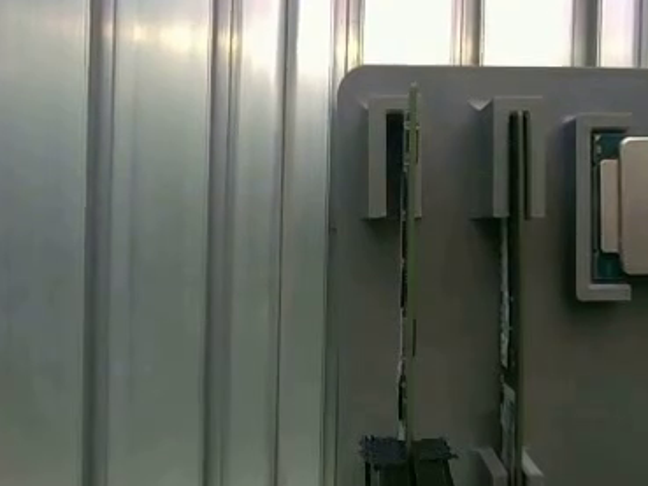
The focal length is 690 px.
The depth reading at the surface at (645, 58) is 22.6 centimetres.
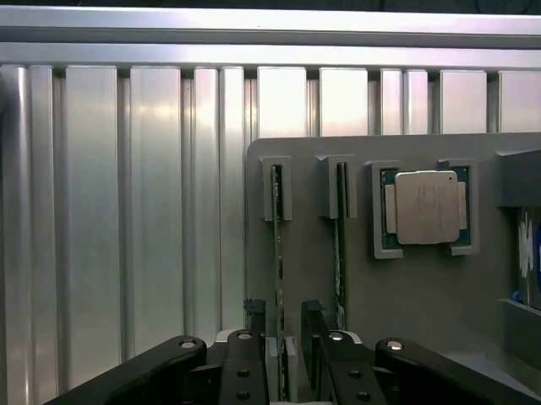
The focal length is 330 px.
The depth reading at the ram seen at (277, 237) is 18.9 centimetres.
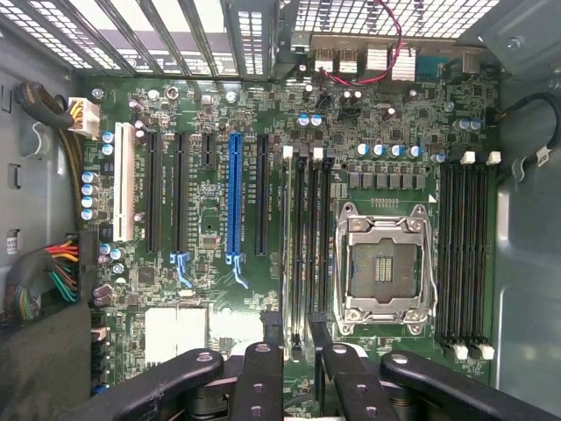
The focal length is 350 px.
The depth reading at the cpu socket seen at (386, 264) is 26.8 centimetres.
